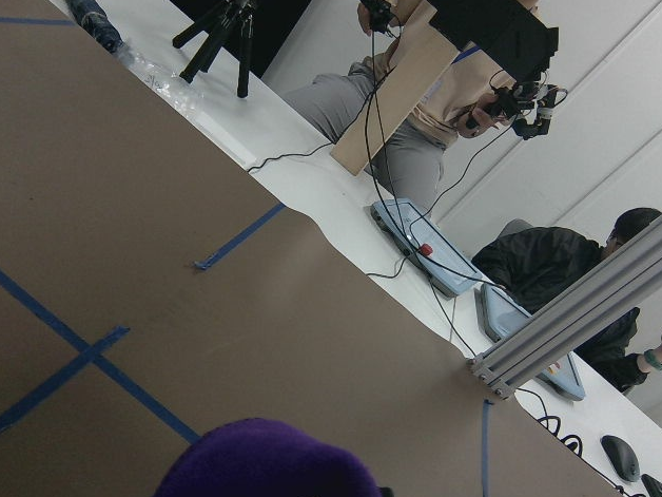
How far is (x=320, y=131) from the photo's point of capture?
4.951ft

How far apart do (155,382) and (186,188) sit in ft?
0.914

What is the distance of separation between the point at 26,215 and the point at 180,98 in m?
0.567

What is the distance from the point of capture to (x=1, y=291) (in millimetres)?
359

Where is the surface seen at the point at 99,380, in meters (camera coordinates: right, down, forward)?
(-0.170, 0.097, 0.359)

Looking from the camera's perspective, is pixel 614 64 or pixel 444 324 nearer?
pixel 444 324

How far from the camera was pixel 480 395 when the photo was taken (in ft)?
2.251

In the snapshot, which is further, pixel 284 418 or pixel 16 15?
pixel 16 15

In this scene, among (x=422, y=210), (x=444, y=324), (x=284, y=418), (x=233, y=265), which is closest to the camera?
(x=284, y=418)

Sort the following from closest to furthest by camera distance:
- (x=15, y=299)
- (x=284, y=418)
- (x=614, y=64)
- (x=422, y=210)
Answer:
(x=15, y=299)
(x=284, y=418)
(x=422, y=210)
(x=614, y=64)

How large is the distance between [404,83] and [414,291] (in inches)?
20.44

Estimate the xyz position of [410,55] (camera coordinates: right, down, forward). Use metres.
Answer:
(0.189, -0.459, 1.170)

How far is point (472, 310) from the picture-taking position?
3.812 ft

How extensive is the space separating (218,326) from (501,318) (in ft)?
2.833

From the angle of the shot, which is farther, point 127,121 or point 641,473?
point 641,473

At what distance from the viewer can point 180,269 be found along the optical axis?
1.617 ft

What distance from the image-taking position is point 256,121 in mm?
1144

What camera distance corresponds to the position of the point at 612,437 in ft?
3.613

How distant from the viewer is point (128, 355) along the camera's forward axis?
388 mm

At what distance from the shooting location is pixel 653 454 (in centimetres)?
123.8

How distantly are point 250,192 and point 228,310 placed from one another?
0.237 metres

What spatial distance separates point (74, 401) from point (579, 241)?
1.706 meters

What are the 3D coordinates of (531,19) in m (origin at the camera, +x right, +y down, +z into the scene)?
(0.432, -0.492, 1.056)
